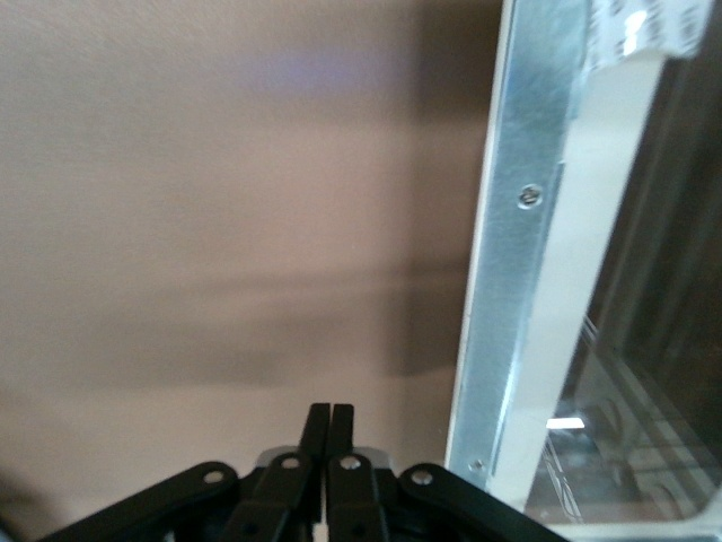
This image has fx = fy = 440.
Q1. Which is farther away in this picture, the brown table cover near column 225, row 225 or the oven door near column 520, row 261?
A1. brown table cover

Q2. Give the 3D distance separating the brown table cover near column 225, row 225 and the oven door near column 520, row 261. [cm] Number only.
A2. 10.4

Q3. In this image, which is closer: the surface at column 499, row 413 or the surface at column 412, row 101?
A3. surface at column 412, row 101

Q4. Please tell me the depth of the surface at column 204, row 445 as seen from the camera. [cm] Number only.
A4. 22.1

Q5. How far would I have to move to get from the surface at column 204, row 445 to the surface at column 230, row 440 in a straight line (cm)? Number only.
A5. 1.4

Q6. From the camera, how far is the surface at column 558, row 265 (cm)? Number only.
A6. 13.6

